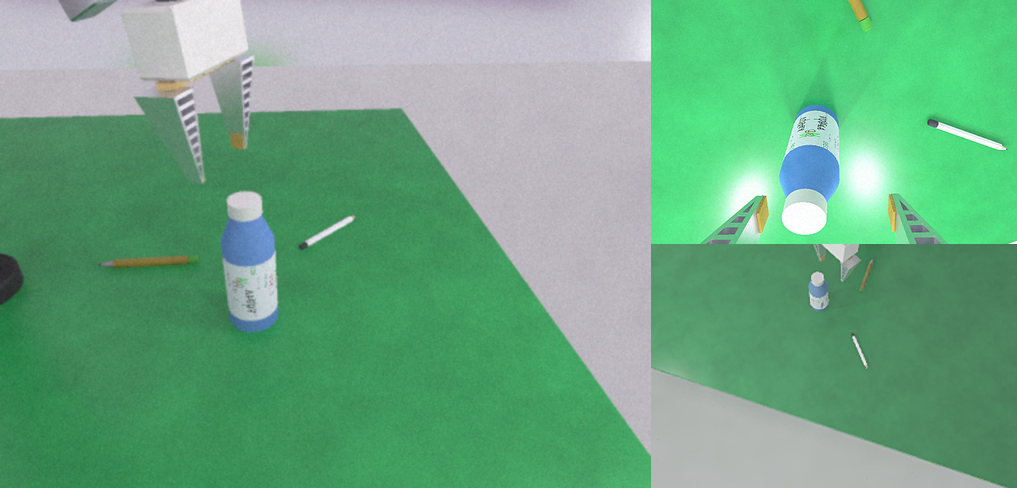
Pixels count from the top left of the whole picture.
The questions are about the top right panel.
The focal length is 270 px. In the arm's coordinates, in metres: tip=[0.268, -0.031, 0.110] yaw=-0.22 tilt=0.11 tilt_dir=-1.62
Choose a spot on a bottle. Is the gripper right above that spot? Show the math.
Bottle: at (810, 169)
Going straight down, the gripper lands at: (831, 97)
Error right in the image ≈ -0.015 m
Error up in the image ≈ -0.014 m
Image right, in the arm's axes = (cos(yaw), sin(yaw)) = (cos(-0.22), sin(-0.22)) = (0.976, -0.218)
Image up, in the arm's axes = (-sin(yaw), cos(yaw)) = (0.218, 0.976)
Move = error right × image right + error up × image up = -0.015 × (0.976, -0.218) + (-0.014) × (0.218, 0.976) = (-0.018, -0.010) m
Goal = tip + move = (0.268, -0.031) + (-0.018, -0.010) = (0.250, -0.041) m
Distance to move = √((-0.018)² + (-0.010)²) = 0.021 m
Lined up (within 0.02 m)? 0.021 ≥ 0.02, so no
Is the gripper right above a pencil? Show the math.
Pencil: at (965, 134)
Going straight down, the gripper lands at: (831, 97)
Error right in the image ≈ 0.148 m
Error up in the image ≈ -0.046 m
Image right, in the arm's axes = (cos(yaw), sin(yaw)) = (cos(-0.22), sin(-0.22)) = (0.976, -0.218)
Image up, in the arm's axes = (-sin(yaw), cos(yaw)) = (0.218, 0.976)
Move = error right × image right + error up × image up = 0.148 × (0.976, -0.218) + (-0.046) × (0.218, 0.976) = (0.134, -0.077) m
Goal = tip + move = (0.268, -0.031) + (0.134, -0.077) = (0.402, -0.108) m
Distance to move = √(0.134² + (-0.077)²) = 0.155 m
Lined up (within 0.02 m)? 0.155 ≥ 0.02, so no
